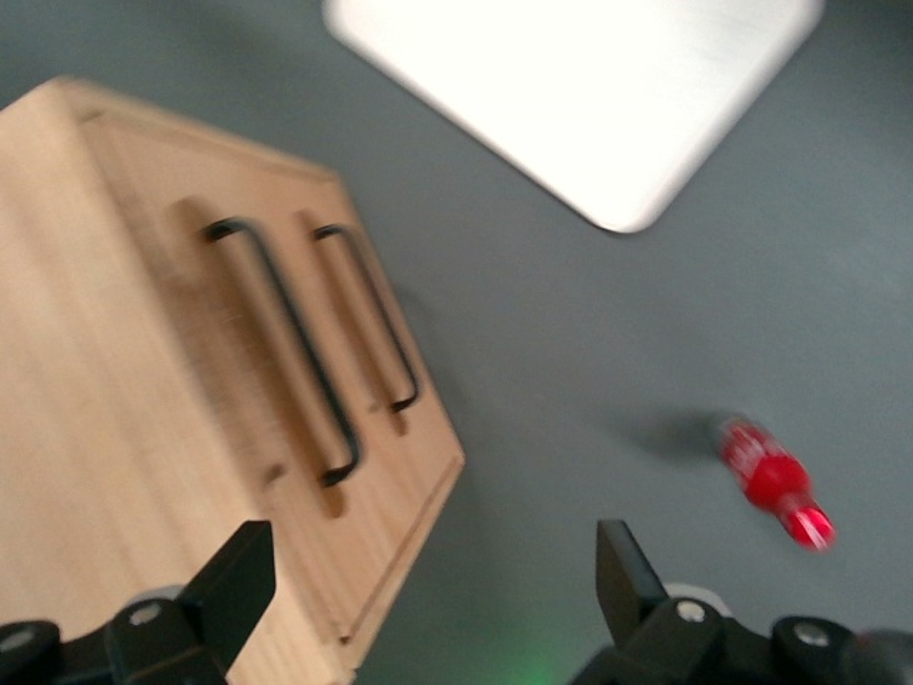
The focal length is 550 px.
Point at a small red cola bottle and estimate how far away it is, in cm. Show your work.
Position in the image: (775, 481)
Endpoints: (753, 503), (795, 458)
Size in pixels = √((795 − 753)² + (503 − 458)²) = 62 px
True size ≈ 5.3 cm
Depth = focal length × true size ÷ size in pixels = 550 × 5.3 ÷ 62 = 47.0 cm
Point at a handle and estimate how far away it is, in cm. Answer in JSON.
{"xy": [226, 227], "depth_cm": 32.2}
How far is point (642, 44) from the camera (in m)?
0.517
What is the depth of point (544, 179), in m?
0.555
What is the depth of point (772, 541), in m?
0.577
